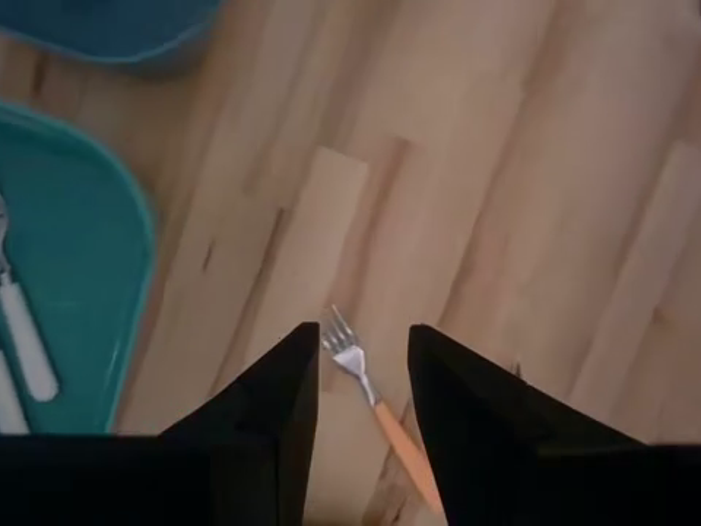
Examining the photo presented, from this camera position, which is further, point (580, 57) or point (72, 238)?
point (580, 57)

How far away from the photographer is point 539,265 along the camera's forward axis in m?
0.385

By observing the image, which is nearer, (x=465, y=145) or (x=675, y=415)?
(x=465, y=145)

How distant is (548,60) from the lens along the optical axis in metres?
0.361

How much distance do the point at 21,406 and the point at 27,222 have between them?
0.129 meters

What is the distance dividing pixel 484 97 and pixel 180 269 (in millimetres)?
255

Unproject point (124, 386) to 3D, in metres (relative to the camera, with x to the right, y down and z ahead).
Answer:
(-0.164, 0.089, 0.334)

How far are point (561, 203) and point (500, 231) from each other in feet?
0.182

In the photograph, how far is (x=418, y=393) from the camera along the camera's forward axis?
0.097 metres

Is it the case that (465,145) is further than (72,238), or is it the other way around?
(465,145)

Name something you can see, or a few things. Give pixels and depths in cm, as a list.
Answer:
- orange-handled fork (380, 408): 37.5 cm

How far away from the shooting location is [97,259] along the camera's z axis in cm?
31.7

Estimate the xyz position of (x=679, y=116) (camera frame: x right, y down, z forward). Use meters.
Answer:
(0.265, -0.118, 0.389)

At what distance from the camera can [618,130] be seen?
0.381 meters

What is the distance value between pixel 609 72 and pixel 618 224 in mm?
119

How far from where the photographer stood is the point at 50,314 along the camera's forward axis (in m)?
0.316

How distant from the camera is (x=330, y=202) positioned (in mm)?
345

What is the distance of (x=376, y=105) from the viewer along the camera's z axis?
1.119 feet
